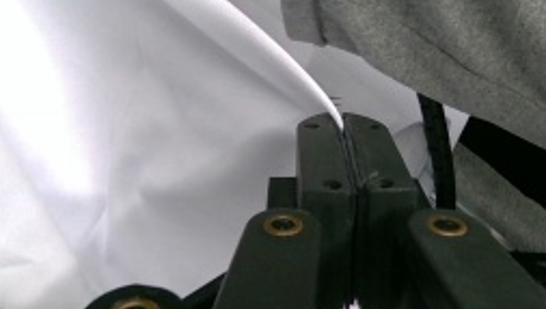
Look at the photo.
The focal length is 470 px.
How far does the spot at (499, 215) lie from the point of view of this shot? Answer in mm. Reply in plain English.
By my estimate, the spot at (499, 215) is 1247 millimetres from the camera.
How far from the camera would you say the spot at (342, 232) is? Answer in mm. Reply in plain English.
The spot at (342, 232) is at a depth of 81 millimetres.
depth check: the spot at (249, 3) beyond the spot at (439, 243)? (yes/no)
Yes
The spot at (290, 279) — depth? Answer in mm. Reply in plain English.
Seen from the camera, the spot at (290, 279) lies at a depth of 62 millimetres.
